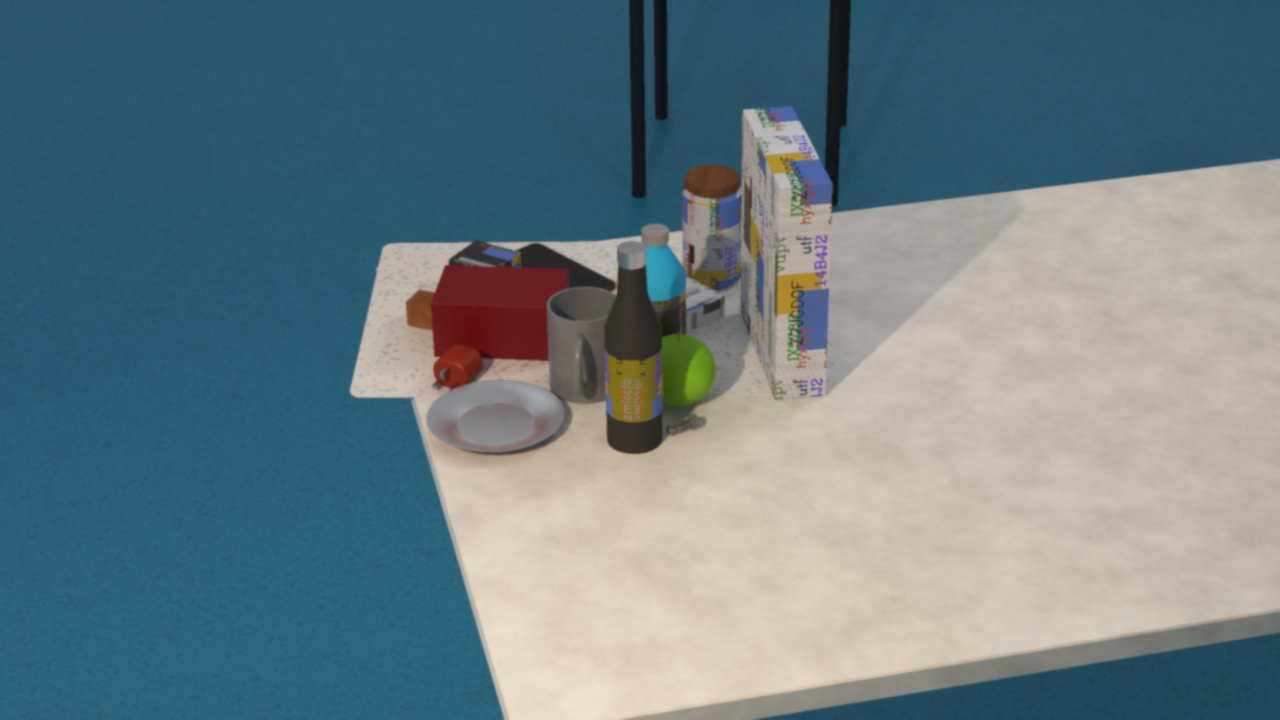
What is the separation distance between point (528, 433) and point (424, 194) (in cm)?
213.0

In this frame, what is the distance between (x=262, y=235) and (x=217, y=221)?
11.5 cm

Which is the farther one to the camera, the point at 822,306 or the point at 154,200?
the point at 154,200

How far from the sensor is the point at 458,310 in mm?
2534

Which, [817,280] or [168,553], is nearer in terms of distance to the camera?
[817,280]

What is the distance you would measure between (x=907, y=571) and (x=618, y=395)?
36.7 cm

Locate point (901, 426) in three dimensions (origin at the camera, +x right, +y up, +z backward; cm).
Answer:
(28.2, -7.2, -242.7)

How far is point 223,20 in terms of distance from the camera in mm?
5306

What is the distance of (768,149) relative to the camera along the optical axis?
7.960 feet

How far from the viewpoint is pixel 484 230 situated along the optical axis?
4341 millimetres

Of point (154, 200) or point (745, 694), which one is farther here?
point (154, 200)

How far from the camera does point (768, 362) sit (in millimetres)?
2496

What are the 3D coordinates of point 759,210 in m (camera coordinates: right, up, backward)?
(0.131, 0.164, -2.470)

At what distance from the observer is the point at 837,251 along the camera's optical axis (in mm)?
2782

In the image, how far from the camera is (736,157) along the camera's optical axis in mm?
4613

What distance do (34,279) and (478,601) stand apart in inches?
89.84

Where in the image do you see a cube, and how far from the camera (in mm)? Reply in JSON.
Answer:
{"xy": [420, 310], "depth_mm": 2612}

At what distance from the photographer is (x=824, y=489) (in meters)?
2.32
